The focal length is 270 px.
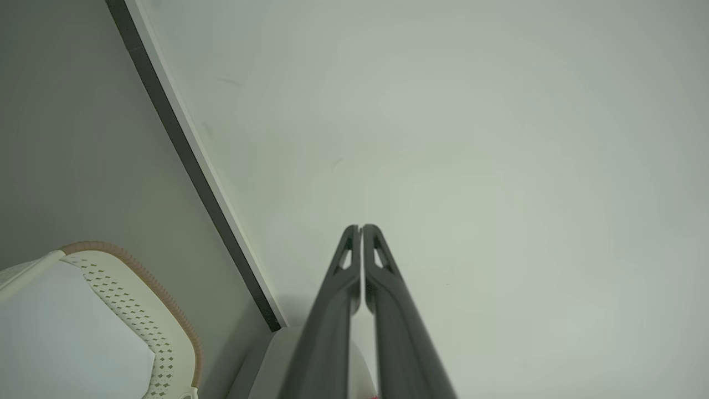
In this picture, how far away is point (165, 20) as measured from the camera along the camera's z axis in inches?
19.96

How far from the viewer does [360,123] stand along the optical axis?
0.57 m

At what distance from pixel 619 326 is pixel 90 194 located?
4.449 feet

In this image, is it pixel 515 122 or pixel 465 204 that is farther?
pixel 465 204

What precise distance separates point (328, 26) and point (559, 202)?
24.78 inches

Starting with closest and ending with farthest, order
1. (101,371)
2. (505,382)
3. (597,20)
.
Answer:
(101,371) → (597,20) → (505,382)

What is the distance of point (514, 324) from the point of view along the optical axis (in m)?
0.82

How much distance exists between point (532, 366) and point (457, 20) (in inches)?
41.86

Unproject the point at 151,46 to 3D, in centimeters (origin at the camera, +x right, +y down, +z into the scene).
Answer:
(-40.8, -33.1, 52.3)

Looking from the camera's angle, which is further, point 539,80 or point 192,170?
point 192,170

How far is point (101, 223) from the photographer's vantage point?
452mm

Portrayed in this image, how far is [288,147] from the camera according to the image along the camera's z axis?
61.4cm

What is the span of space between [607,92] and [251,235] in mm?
867

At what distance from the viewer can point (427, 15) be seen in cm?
47.3

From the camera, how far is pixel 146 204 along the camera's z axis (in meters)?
0.54

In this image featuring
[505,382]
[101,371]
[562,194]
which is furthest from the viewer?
[505,382]

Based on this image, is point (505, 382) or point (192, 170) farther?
point (505, 382)

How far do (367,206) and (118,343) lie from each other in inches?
20.62

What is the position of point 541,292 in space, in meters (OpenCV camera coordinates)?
(0.529, 0.232, 0.755)

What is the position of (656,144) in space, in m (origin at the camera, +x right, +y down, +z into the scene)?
(0.632, -0.141, 0.535)

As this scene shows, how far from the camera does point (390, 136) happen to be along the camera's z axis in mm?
582

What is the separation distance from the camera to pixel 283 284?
82.9 cm

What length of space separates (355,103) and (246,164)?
0.968ft
